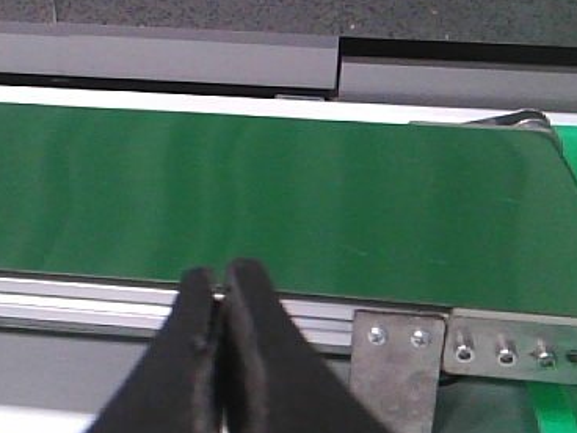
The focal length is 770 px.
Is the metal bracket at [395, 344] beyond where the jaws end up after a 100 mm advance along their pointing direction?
yes

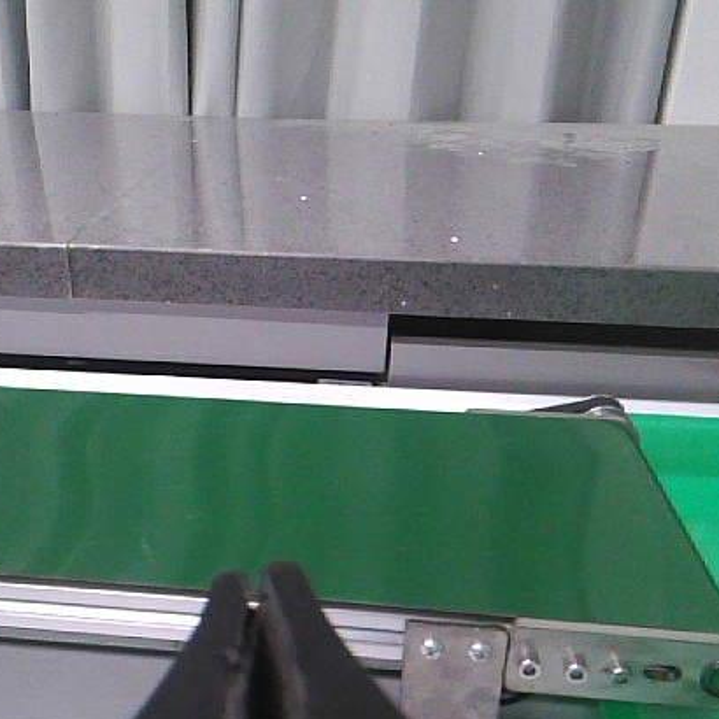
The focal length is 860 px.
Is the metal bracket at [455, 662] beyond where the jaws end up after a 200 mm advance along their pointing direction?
no

